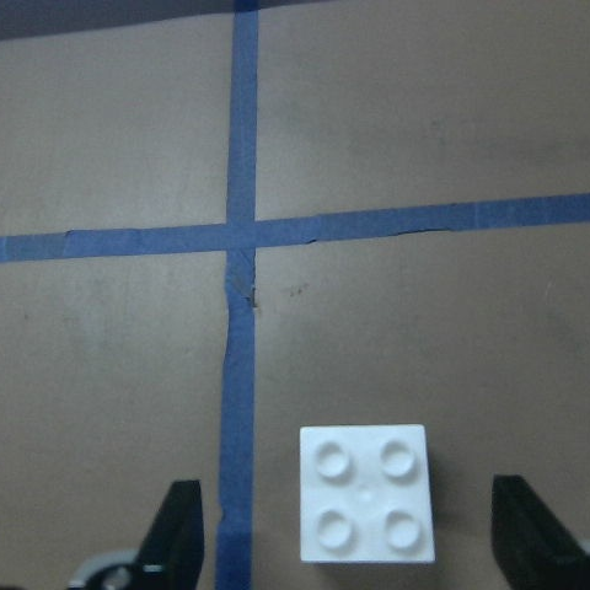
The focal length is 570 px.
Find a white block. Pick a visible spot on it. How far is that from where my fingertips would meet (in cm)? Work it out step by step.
Where the fingertips would meet: at (344, 500), depth ≈ 16.0 cm
White block: at (364, 473), depth ≈ 14.0 cm
Forward = object depth − fingertip depth = 14.0 − 16.0 = -2.0 cm
Right of the fingertips ≈ 0.3 cm
Down from the fingertips ≈ -1.4 cm
Distance = √(forward² + right² + down²) = √((-2.0)² + 0.3² + (-1.4)²) = 2.5 cm
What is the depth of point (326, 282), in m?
0.18
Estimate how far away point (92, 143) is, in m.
0.21
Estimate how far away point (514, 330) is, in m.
0.17
